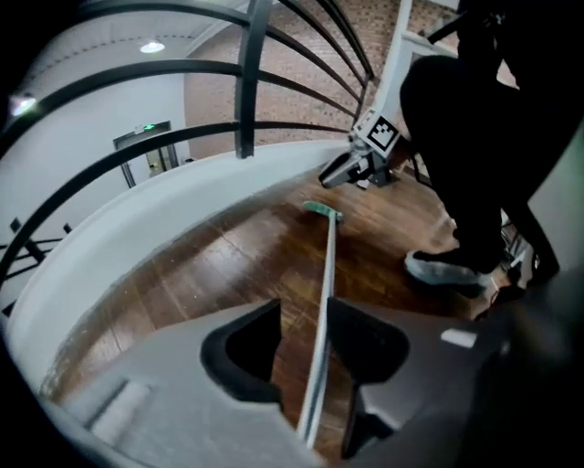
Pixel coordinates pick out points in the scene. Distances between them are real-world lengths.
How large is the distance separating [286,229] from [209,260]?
0.203 m

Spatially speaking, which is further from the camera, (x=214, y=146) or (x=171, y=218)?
(x=214, y=146)

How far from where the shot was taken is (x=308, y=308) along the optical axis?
23.1 cm

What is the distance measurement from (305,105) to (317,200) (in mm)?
1990

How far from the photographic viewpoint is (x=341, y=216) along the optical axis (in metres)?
0.430

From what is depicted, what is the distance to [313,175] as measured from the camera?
69.0 centimetres

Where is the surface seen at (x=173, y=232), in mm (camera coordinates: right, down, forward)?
(-318, -1, 284)

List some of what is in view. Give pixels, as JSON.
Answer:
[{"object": "grey shoe", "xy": [443, 268]}]

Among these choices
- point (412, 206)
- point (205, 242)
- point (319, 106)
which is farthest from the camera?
point (319, 106)

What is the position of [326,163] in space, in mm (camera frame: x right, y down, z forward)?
(194, -479, 874)

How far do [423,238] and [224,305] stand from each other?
26.68 inches

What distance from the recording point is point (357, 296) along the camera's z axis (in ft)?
0.842

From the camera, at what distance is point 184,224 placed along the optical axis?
0.304 m

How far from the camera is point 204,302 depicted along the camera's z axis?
0.208 meters

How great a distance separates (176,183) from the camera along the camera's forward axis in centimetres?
29.4

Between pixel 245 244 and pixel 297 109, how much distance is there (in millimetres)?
2283

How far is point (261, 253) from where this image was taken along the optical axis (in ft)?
0.998

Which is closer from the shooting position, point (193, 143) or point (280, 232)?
point (280, 232)
